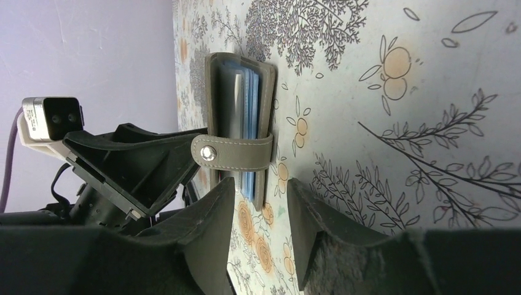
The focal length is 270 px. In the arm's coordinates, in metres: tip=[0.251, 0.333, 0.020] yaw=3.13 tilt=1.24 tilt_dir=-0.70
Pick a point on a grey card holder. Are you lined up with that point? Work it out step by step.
Grey card holder: pixel (223, 153)
Where the gripper would land if lowered straight down: (289, 178)
Offset right in the picture ≈ -0.016 m
Offset up in the picture ≈ 0.015 m
Picture right, in the arm's axes = (cos(yaw), sin(yaw)) = (cos(3.13), sin(3.13)) = (-1.000, 0.012)
Picture up, in the arm's axes = (-sin(yaw), cos(yaw)) = (-0.012, -1.000)
Move = offset right × picture right + offset up × picture up = -0.016 × (-1.000, 0.012) + 0.015 × (-0.012, -1.000) = (0.016, -0.015) m
Target = tip + move = (0.251, 0.333) + (0.016, -0.015) = (0.267, 0.318) m
Distance to move = √(0.016² + (-0.015)²) = 0.022 m
Lined up (within 0.02 m)? 0.022 ≥ 0.02, so no
